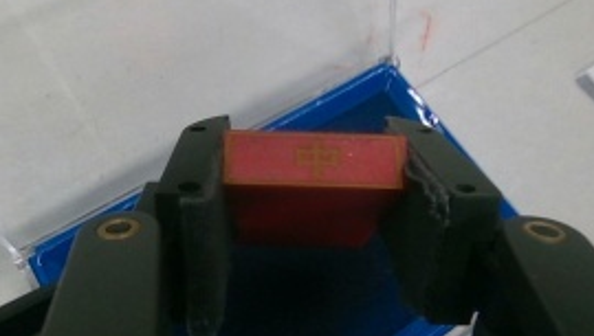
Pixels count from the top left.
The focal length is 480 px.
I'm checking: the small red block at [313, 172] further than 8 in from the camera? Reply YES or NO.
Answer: NO.
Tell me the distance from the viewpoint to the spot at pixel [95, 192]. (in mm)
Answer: About 155 mm from the camera.
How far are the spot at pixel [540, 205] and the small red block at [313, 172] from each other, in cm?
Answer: Estimated: 10.9 cm.
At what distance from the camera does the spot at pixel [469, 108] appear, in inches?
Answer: It's about 7.3 in away.
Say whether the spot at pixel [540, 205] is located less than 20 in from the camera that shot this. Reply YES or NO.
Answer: YES.
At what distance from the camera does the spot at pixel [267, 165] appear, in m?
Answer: That's 0.099 m.
